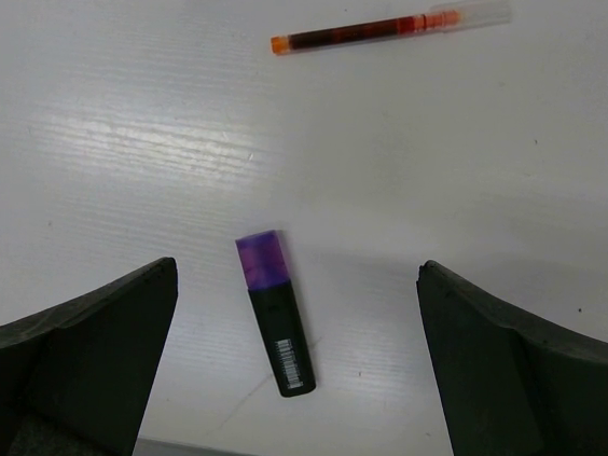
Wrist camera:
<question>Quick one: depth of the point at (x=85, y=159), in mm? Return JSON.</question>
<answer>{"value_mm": 274}</answer>
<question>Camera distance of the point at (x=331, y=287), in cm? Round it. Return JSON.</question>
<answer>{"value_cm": 27}</answer>
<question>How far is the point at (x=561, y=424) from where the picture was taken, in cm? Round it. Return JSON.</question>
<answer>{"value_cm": 6}</answer>
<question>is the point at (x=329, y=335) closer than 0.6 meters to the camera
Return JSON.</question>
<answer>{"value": true}</answer>
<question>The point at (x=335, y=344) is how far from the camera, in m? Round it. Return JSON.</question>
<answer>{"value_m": 0.27}</answer>
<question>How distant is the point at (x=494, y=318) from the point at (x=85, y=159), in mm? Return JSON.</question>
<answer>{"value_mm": 266}</answer>
